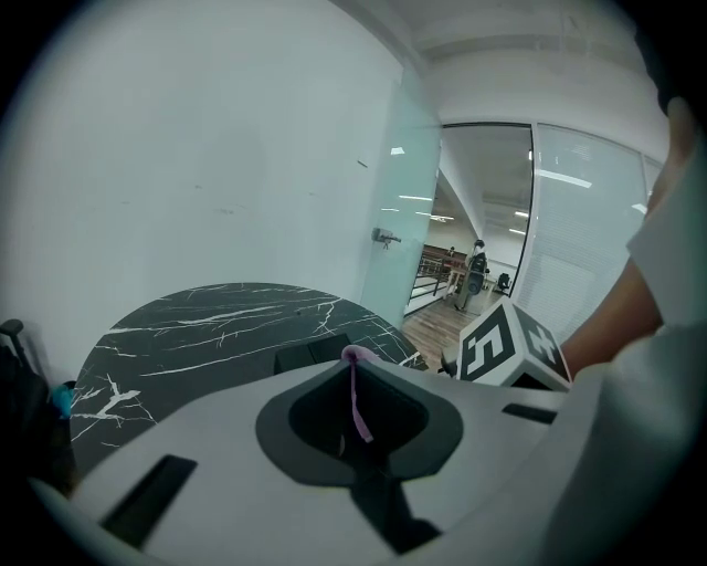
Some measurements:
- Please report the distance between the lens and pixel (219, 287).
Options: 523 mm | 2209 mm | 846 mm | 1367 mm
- 523 mm
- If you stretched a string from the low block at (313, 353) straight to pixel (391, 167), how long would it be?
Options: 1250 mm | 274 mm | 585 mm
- 1250 mm
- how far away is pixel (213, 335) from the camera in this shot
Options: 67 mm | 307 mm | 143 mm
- 307 mm
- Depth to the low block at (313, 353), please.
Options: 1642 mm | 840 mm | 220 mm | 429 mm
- 220 mm
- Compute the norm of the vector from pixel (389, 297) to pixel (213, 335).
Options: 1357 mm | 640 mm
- 1357 mm
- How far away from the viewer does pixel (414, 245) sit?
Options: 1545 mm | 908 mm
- 1545 mm
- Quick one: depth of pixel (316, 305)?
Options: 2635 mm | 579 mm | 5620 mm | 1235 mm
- 579 mm
